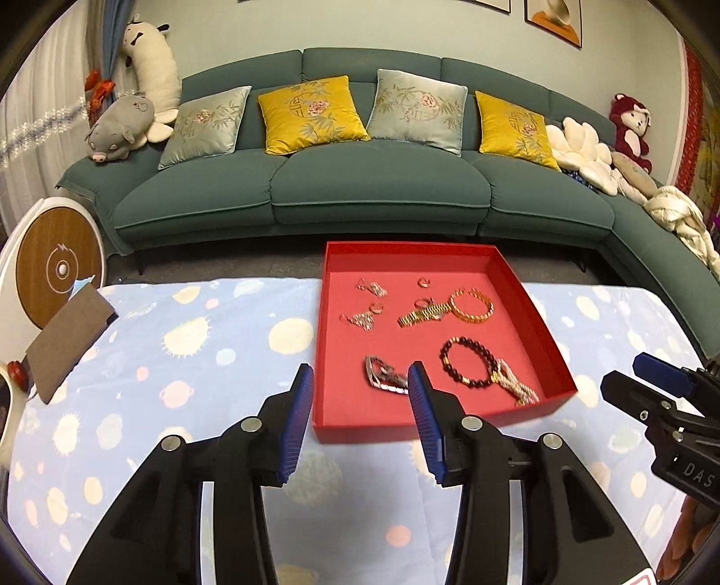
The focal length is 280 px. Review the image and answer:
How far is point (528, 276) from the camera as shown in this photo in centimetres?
102.8

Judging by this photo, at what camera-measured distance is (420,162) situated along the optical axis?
33.02 inches

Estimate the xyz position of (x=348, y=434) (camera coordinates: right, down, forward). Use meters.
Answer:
(-0.010, 0.099, 0.194)

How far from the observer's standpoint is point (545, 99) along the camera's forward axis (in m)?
1.024

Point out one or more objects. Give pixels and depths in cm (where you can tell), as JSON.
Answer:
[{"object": "brown card", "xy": [68, 333]}, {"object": "gold watch", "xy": [423, 315], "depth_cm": 32.3}, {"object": "silver watch", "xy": [383, 376], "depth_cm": 25.8}, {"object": "gold bangle", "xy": [473, 305]}, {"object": "red tray", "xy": [531, 315], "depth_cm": 27.8}, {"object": "green sofa", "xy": [374, 180], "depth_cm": 77.2}]

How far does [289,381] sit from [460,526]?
237mm

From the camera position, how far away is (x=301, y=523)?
164 mm

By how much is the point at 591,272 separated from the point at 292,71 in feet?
6.030

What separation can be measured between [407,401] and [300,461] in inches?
4.40

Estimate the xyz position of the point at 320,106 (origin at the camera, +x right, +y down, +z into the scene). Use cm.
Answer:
(-16.7, -80.0, 92.9)

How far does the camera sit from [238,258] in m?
1.082

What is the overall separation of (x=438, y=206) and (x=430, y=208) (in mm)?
26

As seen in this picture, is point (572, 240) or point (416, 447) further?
point (572, 240)

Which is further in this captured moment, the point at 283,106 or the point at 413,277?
the point at 283,106

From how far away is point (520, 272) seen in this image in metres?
1.048

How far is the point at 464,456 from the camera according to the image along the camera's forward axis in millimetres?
65

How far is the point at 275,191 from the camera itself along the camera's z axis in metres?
0.769

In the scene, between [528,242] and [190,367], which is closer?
[190,367]
